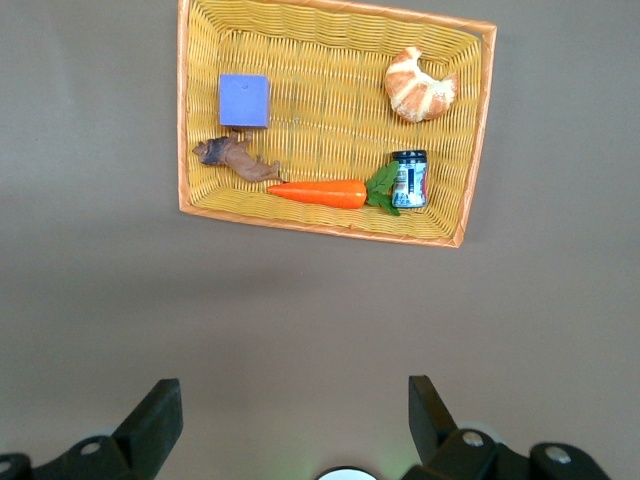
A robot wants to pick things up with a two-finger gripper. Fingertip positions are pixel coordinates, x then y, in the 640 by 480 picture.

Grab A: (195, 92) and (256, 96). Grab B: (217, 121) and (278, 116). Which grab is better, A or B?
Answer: B

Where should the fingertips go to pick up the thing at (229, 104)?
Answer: [[217, 103], [278, 104]]

